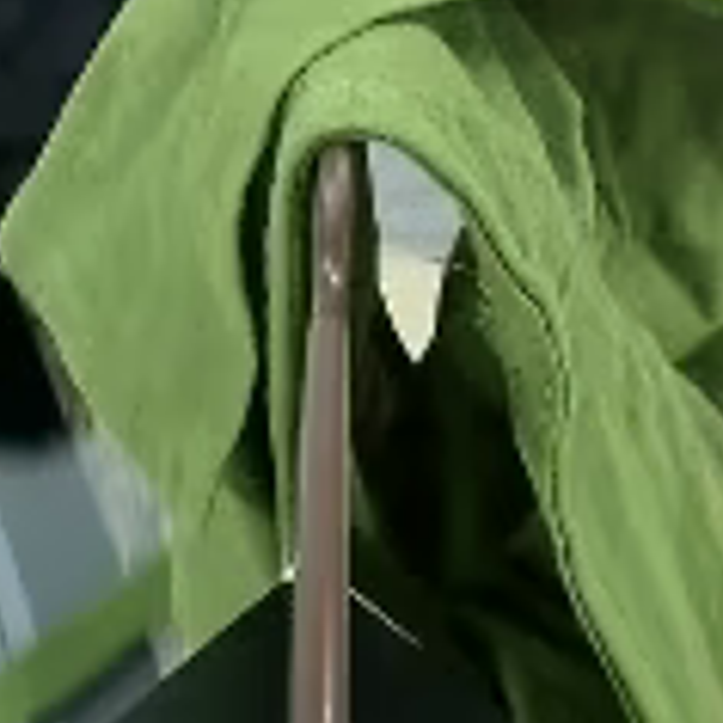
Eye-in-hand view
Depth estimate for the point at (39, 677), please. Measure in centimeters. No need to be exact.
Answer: 56 cm.
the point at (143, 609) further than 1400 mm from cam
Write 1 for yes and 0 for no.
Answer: 0
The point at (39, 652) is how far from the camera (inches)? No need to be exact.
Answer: 23 in.
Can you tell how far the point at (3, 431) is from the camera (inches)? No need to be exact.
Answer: 26 in.
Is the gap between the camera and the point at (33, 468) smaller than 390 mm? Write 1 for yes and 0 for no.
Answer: 0
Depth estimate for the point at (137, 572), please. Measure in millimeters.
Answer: 592 mm.
